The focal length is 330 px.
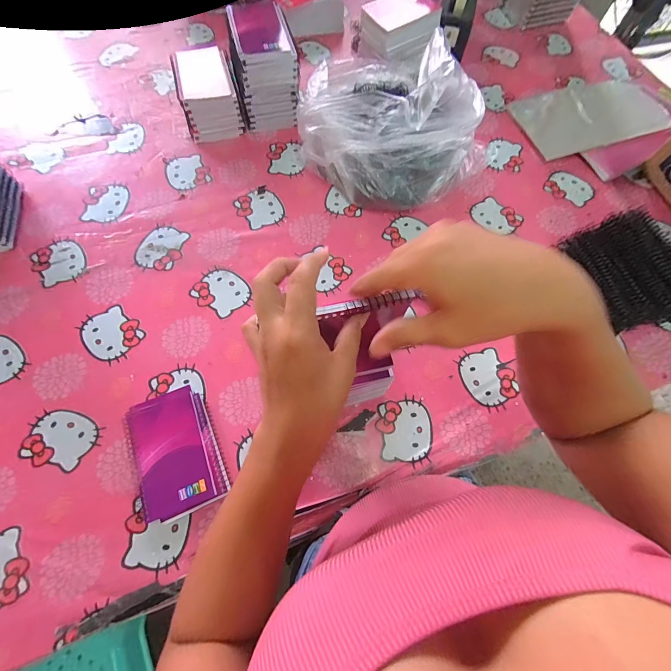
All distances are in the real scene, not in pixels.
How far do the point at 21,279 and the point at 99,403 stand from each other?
0.244m

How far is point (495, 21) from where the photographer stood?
80.0 cm

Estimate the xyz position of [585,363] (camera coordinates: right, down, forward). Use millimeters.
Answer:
(166, 19, 219)

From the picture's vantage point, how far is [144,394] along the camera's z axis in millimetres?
443

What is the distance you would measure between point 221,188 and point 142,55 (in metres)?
0.415

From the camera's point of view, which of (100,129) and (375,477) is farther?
(100,129)

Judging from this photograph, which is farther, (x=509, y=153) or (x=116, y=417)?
(x=509, y=153)

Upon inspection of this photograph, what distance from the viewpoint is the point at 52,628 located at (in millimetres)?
350

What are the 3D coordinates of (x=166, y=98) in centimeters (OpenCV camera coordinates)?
(-33.4, -46.6, 65.0)

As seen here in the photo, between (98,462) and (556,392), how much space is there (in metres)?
0.504

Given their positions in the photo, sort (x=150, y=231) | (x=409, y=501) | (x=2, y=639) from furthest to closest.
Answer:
(x=150, y=231) > (x=2, y=639) > (x=409, y=501)

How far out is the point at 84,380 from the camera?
1.469 feet

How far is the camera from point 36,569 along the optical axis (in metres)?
0.371

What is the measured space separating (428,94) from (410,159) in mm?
82

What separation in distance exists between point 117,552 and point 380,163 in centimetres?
61.6

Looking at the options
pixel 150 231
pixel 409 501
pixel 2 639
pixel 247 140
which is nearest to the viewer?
pixel 409 501

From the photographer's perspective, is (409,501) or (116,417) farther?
(116,417)

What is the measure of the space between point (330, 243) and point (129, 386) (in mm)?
361

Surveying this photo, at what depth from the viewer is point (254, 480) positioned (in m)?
0.234

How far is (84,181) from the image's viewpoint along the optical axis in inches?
22.44

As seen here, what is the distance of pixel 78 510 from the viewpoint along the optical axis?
0.391 metres

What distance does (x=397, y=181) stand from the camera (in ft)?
1.723

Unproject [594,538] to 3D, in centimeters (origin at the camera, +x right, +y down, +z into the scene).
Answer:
(13.5, 10.6, 17.2)
